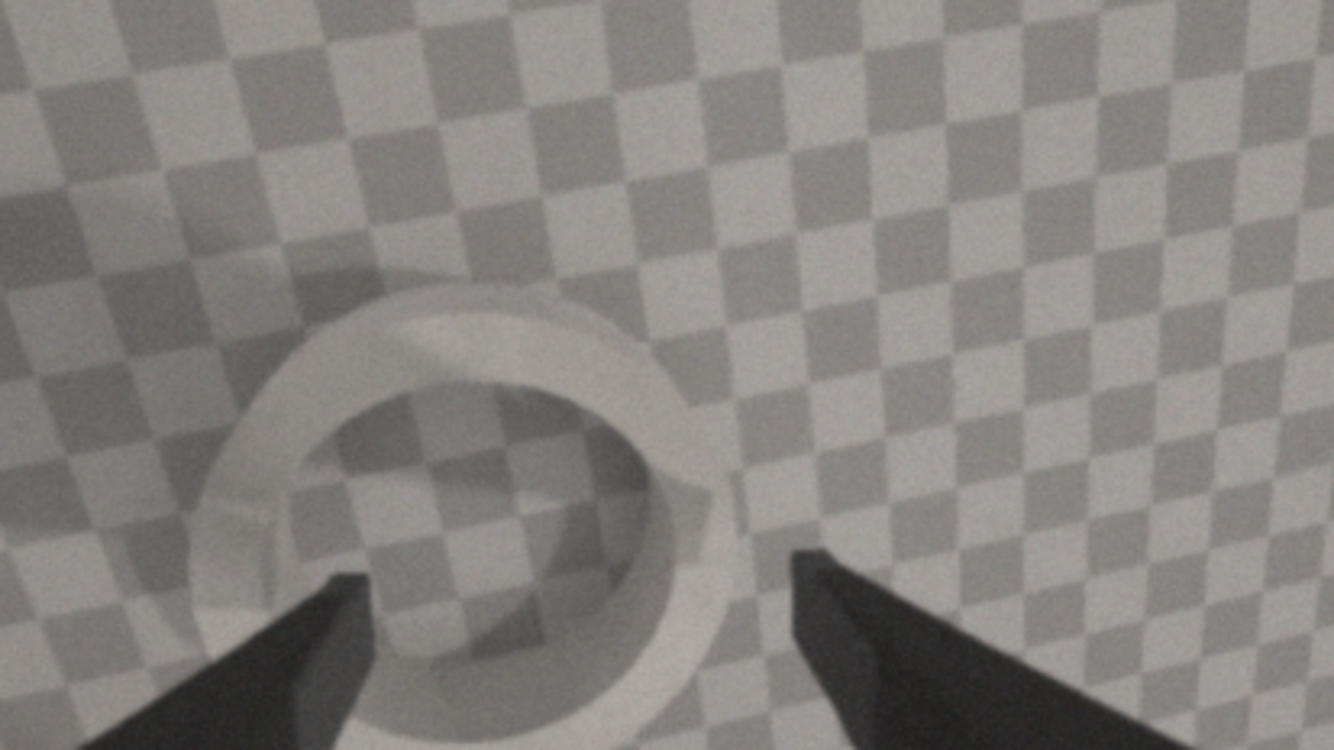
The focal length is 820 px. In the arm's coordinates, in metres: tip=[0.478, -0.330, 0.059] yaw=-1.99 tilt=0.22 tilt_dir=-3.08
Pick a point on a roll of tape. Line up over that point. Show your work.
Roll of tape: pixel (531, 690)
Spot straight below the gripper: (559, 494)
Error right in the image ~ -0.009 m
Error up in the image ~ -0.038 m
Image right, in the arm's axes = (cos(yaw), sin(yaw)) = (cos(-1.99), sin(-1.99)) = (-0.407, -0.913)
Image up, in the arm's axes = (-sin(yaw), cos(yaw)) = (0.913, -0.407)
Move = error right * image right + error up * image up = -0.009 * (-0.407, -0.913) + (-0.038) * (0.913, -0.407) = (-0.031, 0.024) m
Goal = tip + move = (0.478, -0.330) + (-0.031, 0.024) = (0.447, -0.306) m
Distance to move = sqrt((-0.031)**2 + 0.024**2) = 0.039 m
Lined up before the move (within 0.02 m)? 0.039 >= 0.02, so no
